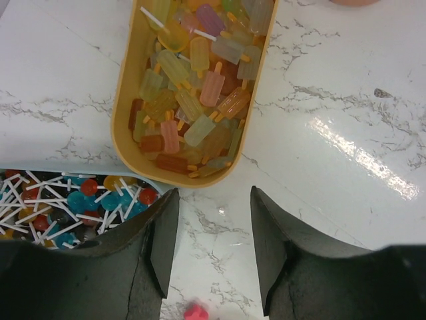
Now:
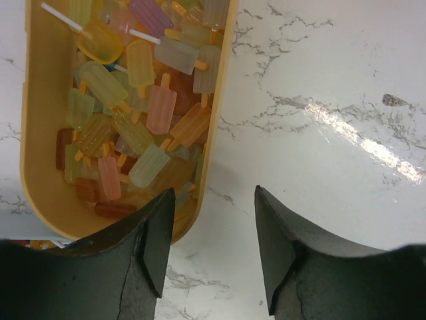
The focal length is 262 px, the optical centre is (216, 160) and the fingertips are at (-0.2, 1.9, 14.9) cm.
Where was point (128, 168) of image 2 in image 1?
[183, 131]
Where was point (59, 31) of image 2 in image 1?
[145, 27]
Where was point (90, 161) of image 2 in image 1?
[154, 124]
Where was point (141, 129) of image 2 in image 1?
[196, 102]
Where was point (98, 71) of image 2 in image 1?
[170, 56]
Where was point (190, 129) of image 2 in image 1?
[232, 106]
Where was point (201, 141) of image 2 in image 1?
[238, 116]
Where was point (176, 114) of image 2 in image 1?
[222, 93]
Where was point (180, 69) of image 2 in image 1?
[229, 59]
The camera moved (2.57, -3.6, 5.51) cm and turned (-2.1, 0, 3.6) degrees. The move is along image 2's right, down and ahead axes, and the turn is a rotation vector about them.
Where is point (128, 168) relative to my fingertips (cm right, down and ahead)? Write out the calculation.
Match in image 1: (183, 131)
Lens distortion: small
Without the rotation = (183, 131) rotated by (2.1, 0, -3.6) degrees = (181, 123)
Shift in x = 181 - 128 = 53 px
Pixels from centre = 181 - 216 = -35 px
Depth = (focal length × move right - pixels from centre × move ahead) / shift = (262 × 2.57 - (-35) × 5.51) / 53 = (673.34 - (-192.85)) / 53 = 866.19 / 53 = 16.3 cm
Right of the camera = (x - centre x) × depth / focal length = (128 - 216) × 16.3 / 262 = -5.5 cm
Down from the camera = (y - centre y) × depth / focal length = (168 - 160) × 16.3 / 262 = 0.5 cm
Offset = (right, down, depth) - fingertips = (-5.5, 0.5, 16.3) - (-0.2, 1.9, 14.9) = (-5.3, -1.4, 1.4) cm
Is that point where the fingertips would close? no
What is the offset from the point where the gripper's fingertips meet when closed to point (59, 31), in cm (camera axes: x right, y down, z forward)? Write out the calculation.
Match in image 1: (145, 27)
Lens distortion: small
Without the rotation = (145, 27) rotated by (2.1, 0, -3.6) degrees = (135, 20)
Shift in x = 135 - 59 = 76 px
Pixels from centre = 135 - 216 = -81 px
Depth = (focal length × move right - pixels from centre × move ahead) / shift = (262 × 2.57 - (-81) × 5.51) / 76 = (673.34 - (-446.31)) / 76 = 1119.65 / 76 = 14.7 cm
Right of the camera ≈ -9.0 cm
Down from the camera ≈ -7.4 cm
Offset = (right, down, depth) - fingertips = (-9.0, -7.4, 14.7) - (-0.2, 1.9, 14.9) = (-8.8, -9.3, -0.2) cm
Is that point where the fingertips would close? no
